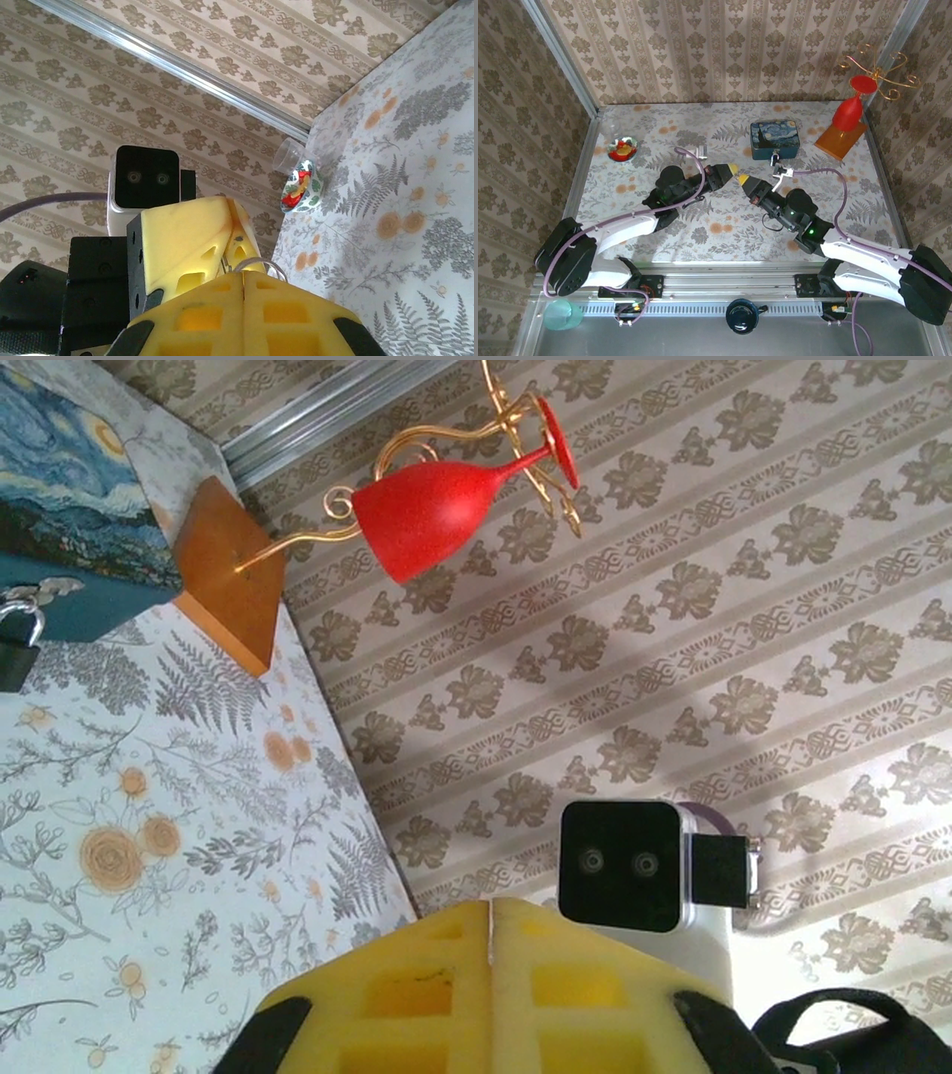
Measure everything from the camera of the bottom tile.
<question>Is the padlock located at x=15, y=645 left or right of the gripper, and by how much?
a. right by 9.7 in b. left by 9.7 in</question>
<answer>b. left by 9.7 in</answer>
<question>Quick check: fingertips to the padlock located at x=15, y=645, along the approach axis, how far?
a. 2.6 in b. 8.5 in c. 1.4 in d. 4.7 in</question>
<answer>b. 8.5 in</answer>
